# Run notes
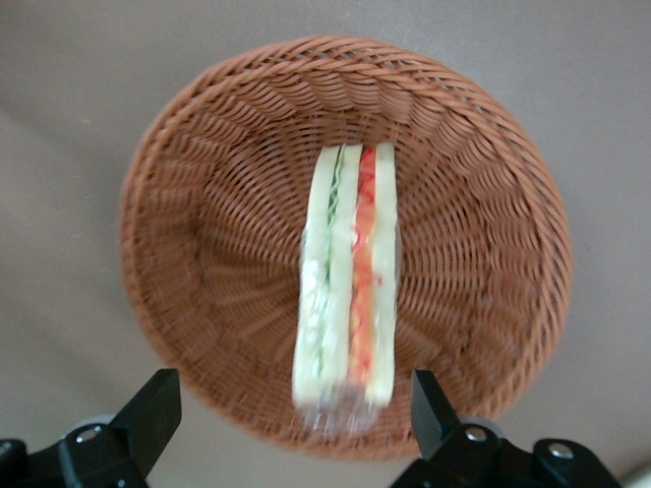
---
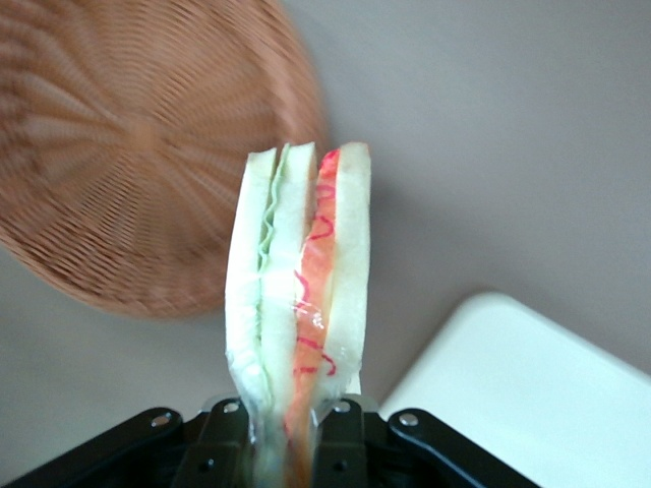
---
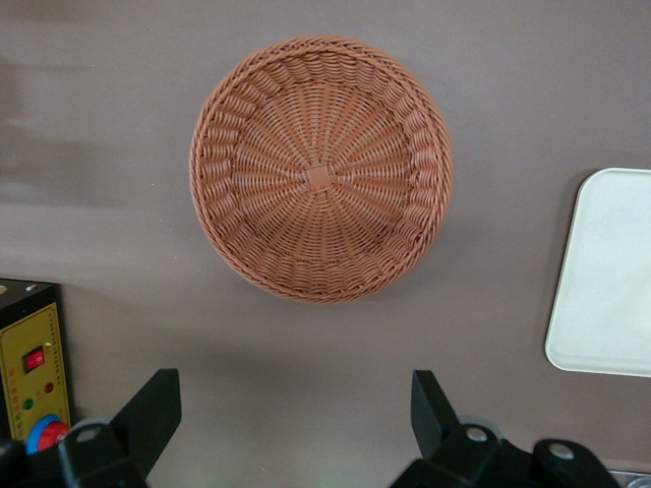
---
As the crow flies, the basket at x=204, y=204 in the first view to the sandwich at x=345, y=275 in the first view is 14.7 centimeters.
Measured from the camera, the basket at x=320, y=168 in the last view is 47.7 centimeters away.
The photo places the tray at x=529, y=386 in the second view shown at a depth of 38.3 centimeters.
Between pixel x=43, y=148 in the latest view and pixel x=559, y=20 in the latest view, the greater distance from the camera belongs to pixel x=43, y=148 in the latest view.
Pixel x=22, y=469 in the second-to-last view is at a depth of 48.7 centimeters.
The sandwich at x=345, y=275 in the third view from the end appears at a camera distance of 20.6 centimeters.
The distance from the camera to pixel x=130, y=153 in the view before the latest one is 33.2 centimeters.
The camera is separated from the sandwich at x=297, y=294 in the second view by 12.1 centimeters.
